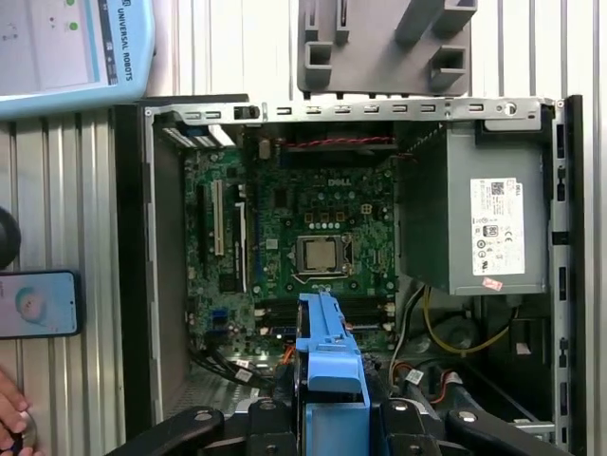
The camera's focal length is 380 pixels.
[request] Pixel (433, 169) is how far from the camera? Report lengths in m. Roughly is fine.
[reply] 0.33 metres from the camera.
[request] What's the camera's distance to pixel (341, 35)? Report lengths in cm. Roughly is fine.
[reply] Maybe 43 centimetres.
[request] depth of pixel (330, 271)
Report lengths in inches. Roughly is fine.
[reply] The depth is 17 inches.
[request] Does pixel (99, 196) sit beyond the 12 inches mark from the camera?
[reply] yes
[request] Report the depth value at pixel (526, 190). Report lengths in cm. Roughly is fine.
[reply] About 30 centimetres from the camera.
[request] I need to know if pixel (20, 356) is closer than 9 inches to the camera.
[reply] no
